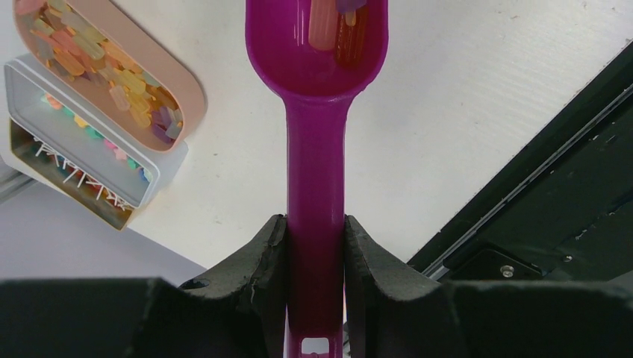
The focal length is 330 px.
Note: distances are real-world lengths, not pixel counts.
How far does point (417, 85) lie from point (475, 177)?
0.345 feet

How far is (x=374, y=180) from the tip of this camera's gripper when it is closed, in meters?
0.203

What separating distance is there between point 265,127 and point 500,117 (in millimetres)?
223

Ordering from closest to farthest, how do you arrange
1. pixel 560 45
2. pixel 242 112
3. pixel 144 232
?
pixel 560 45 < pixel 242 112 < pixel 144 232

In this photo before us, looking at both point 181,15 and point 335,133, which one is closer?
point 335,133

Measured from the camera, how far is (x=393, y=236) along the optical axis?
1.263 ft

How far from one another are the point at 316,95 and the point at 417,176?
0.791 ft

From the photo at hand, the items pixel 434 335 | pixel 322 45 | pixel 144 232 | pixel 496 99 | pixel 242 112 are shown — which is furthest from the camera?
pixel 144 232

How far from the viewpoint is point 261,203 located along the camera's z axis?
43.0cm

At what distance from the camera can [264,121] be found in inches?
13.53

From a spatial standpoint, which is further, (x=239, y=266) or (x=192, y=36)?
(x=192, y=36)

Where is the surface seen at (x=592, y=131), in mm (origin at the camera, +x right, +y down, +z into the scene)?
(209, -40, 246)

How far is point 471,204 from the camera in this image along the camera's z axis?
12.67 inches

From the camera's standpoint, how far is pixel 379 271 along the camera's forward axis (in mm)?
82

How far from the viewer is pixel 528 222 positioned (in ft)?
1.025

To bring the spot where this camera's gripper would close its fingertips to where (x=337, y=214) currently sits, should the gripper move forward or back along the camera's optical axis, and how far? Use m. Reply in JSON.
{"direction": "back", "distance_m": 0.032}

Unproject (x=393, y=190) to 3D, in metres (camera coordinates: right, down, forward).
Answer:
(0.077, 0.008, 0.343)

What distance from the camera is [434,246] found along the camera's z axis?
0.375m

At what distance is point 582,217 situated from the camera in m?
0.287

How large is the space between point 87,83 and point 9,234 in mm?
441

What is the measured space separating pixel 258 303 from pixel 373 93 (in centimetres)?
24.6

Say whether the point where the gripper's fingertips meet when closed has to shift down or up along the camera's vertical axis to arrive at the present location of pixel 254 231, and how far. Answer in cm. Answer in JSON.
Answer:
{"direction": "down", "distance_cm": 5.3}

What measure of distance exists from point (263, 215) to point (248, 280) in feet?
1.229

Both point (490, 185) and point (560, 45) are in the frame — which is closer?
point (560, 45)

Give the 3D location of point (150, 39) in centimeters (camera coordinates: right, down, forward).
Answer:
(-17.0, -14.3, 31.9)

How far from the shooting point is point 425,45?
0.245 metres

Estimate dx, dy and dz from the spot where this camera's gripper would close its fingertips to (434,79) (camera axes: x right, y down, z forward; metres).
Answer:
(0.092, -0.102, 0.109)
